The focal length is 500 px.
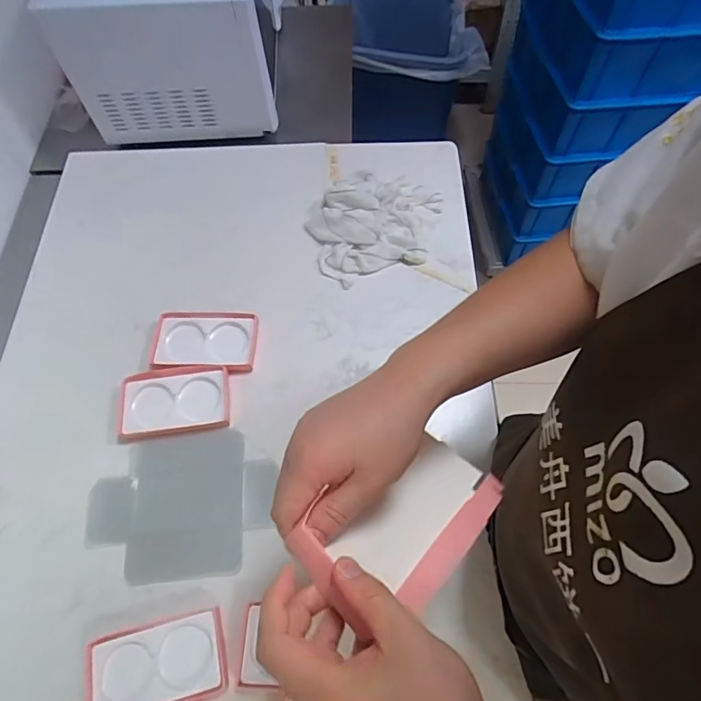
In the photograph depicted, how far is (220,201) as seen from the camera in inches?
33.83

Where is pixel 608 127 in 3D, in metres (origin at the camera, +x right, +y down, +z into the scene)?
(0.588, -0.510, 1.115)

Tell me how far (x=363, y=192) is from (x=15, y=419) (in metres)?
0.61

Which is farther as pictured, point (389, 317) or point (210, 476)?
point (389, 317)

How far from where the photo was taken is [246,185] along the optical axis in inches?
34.24

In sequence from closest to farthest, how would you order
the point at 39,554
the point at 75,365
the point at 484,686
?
the point at 484,686, the point at 39,554, the point at 75,365

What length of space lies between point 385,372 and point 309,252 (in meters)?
0.48

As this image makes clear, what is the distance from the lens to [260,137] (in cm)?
91.7

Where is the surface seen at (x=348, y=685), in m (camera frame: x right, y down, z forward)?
(-0.001, 0.172, 0.262)

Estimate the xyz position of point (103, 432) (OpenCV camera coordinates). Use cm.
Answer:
(-34.2, 11.2, 70.7)

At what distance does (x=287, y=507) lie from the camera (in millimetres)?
338

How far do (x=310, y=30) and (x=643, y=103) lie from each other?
73.9 centimetres

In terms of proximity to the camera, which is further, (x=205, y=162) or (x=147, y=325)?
(x=205, y=162)

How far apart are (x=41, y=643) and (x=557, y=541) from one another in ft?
1.95

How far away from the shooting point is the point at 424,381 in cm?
35.9

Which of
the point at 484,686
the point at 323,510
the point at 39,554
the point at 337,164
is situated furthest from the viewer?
the point at 337,164

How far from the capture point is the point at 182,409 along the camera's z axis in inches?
27.30

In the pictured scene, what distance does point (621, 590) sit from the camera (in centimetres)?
28.2

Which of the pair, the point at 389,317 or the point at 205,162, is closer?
the point at 389,317

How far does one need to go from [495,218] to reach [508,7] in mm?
827

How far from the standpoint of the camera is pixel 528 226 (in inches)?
55.63

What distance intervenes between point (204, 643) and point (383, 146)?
79.9 cm

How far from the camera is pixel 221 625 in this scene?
0.58 m
